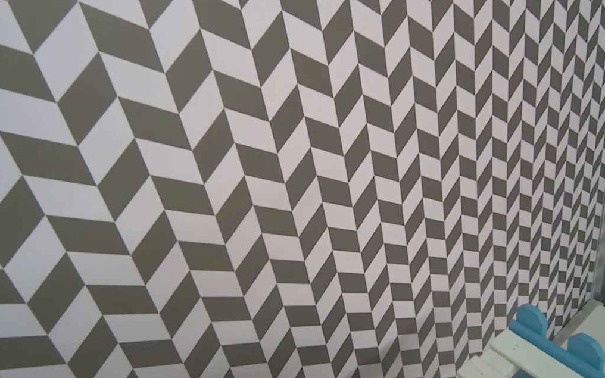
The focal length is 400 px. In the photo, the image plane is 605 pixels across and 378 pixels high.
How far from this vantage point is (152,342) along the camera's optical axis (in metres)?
0.25

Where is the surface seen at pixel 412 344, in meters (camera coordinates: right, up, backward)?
(0.114, -0.149, -0.392)

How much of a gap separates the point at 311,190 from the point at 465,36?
0.18 m

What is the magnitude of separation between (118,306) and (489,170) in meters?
0.34

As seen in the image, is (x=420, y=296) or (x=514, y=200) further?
(x=514, y=200)

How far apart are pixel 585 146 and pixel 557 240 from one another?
119 millimetres

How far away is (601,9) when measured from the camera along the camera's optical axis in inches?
16.68

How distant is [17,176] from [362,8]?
216 millimetres

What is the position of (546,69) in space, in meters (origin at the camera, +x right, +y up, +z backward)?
(0.255, 0.116, -0.398)

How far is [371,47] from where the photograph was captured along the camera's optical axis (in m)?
0.28

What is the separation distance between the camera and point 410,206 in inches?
13.49

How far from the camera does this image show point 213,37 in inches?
8.83

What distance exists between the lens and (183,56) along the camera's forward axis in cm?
21.9

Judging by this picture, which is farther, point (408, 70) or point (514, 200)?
point (514, 200)

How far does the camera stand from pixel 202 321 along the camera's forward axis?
26.3 cm

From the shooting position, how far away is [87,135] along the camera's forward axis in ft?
0.67

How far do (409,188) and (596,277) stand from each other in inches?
20.27

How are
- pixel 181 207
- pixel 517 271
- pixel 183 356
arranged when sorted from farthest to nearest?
pixel 517 271
pixel 183 356
pixel 181 207

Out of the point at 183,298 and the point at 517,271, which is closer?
the point at 183,298

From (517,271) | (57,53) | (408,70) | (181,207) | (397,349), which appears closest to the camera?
(57,53)

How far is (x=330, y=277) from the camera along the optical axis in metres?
0.31

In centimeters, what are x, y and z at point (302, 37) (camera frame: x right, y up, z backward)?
(0.3, 8.7, -25.2)

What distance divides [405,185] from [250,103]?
0.15 meters
